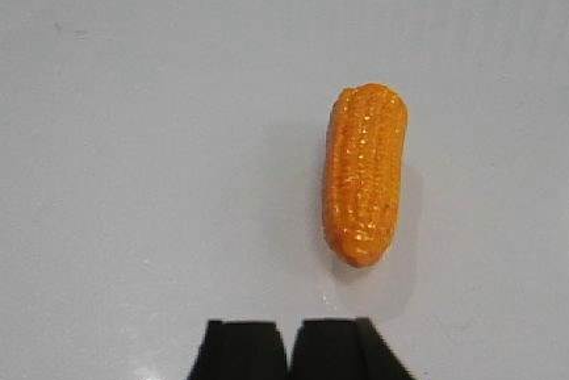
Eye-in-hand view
Check whether the corn measures more than 2 cm from side to side. Yes or no? Yes.
How far back from the lens is the white table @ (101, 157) (cm)? Roughly is fine. 39 cm.
Not the pixel distance, the real one: how far is the corn @ (363, 172) from the white table (cm)? Roughly is fine. 16 cm.
